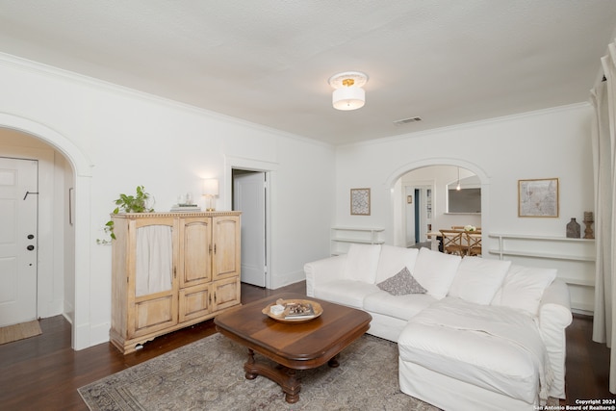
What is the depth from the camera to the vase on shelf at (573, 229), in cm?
398.2
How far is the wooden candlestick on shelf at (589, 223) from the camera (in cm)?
388.2
